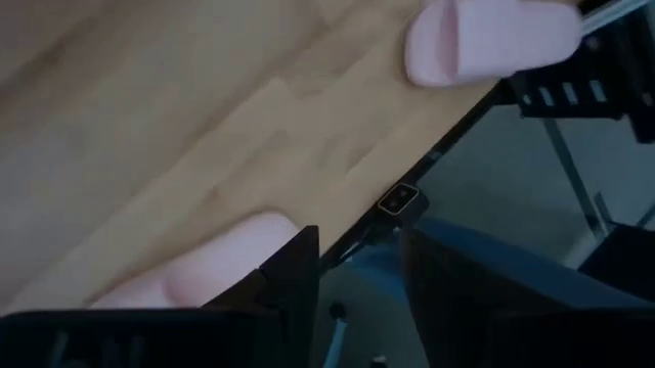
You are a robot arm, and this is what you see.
What planar move lines the claw up with the pale pink slide at (185, 282), no forward motion (centimeters)? Format: JSON Positive means right and up.
Answer: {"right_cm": -15.6, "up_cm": -14.8}
